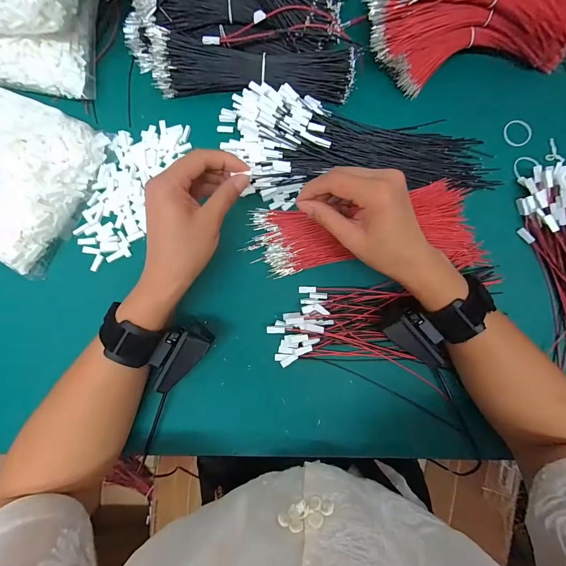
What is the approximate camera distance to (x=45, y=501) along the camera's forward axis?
0.766 ft

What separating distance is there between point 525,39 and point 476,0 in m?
0.080

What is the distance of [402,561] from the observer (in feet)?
0.699

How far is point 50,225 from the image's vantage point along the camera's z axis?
32.4cm

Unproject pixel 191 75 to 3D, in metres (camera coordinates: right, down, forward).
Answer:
(-0.107, -0.244, 0.360)

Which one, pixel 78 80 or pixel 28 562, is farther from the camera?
pixel 78 80

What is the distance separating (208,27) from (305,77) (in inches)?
4.99

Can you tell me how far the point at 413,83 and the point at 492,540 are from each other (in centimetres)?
97.8

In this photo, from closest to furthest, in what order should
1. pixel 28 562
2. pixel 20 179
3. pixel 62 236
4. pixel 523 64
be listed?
pixel 28 562 < pixel 20 179 < pixel 62 236 < pixel 523 64

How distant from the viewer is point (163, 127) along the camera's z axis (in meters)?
0.372

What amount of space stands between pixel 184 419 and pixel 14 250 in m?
0.246

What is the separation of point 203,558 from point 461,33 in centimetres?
57.2

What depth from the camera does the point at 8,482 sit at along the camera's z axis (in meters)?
0.236

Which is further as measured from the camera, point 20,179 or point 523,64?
point 523,64

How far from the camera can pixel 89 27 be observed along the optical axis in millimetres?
367

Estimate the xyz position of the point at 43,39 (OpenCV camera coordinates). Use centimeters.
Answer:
(-26.5, -26.9, 33.9)

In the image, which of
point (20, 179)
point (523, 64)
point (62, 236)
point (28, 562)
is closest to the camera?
point (28, 562)

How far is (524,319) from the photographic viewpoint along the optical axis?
0.354 m

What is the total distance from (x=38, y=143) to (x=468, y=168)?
0.480 meters

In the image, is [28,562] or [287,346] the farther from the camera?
[287,346]

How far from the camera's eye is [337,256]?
0.352m

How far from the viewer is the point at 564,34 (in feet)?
1.132

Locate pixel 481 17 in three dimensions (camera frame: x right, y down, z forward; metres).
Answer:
(0.223, -0.298, 0.345)
